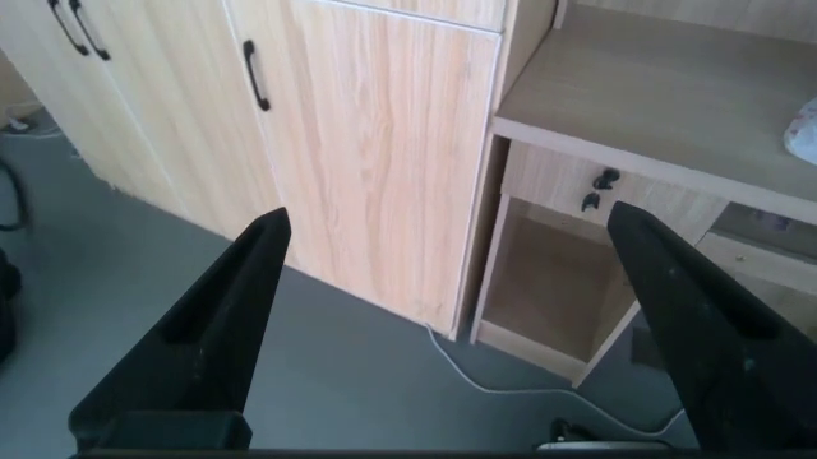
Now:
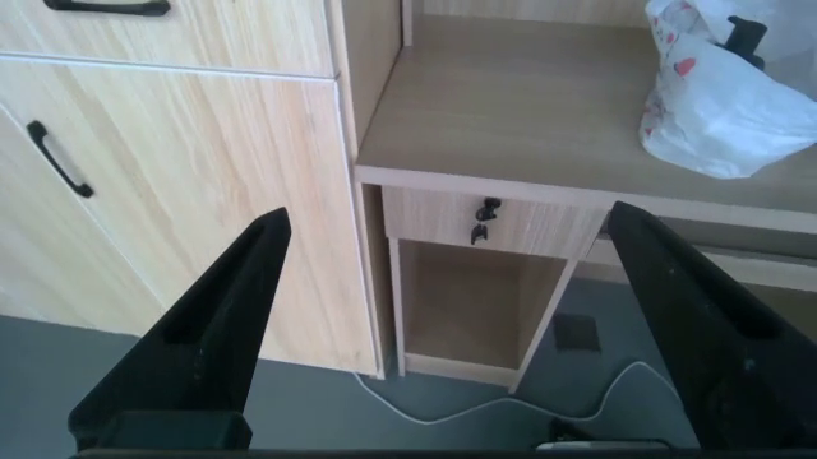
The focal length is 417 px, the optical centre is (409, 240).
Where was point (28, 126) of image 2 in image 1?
[243, 44]
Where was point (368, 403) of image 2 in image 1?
[435, 358]
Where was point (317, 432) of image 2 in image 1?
[385, 369]
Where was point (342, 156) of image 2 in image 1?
[486, 105]
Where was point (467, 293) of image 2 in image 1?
[552, 282]
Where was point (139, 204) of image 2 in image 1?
[301, 124]
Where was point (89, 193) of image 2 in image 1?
[267, 107]
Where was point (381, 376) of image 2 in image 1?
[452, 337]
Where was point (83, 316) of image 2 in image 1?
[220, 221]
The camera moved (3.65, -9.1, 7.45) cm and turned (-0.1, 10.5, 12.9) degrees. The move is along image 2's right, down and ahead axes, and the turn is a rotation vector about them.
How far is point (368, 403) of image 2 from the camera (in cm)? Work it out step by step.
In image 1: (435, 358)
Lens distortion: small
Without the rotation = (435, 358) rotated by (0.1, -10.5, -12.9) degrees = (385, 357)
Shift in y = 357 − 403 = -46 px
Pixels from centre = 357 − 240 = 117 px
Depth = (focal length × move down − pixels from centre × move ahead) / shift = (417 × (-9.1) − 117 × 7.45) / (-46) = (-3794.7 − 871.65) / (-46) = -4666.35 / (-46) = 101.4 cm
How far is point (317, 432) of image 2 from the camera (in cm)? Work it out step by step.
In image 1: (385, 369)
Lens distortion: small
Without the rotation = (385, 369) rotated by (0.1, -10.5, -12.9) degrees = (338, 382)
Shift in y = 382 − 432 = -50 px
Pixels from centre = 382 − 240 = 142 px
Depth = (focal length × move down − pixels from centre × move ahead) / shift = (417 × (-9.1) − 142 × 7.45) / (-50) = (-3794.7 − 1057.9) / (-50) = -4852.6 / (-50) = 97.1 cm
